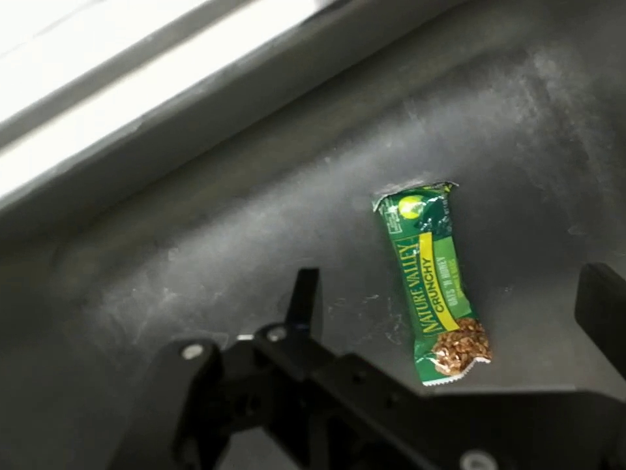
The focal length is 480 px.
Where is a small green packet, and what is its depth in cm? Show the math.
Location: (449, 333)
Edges: (412, 188), (455, 380)
Size in the image = √((455 − 412)² + (380 − 188)²) = 197 px
Physical size ≈ 12.9 cm
Depth = focal length × physical size ÷ size in the image = 480 × 12.9 ÷ 197 = 31.4 cm
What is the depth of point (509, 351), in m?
0.329
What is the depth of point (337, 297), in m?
0.317
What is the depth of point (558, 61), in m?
0.286
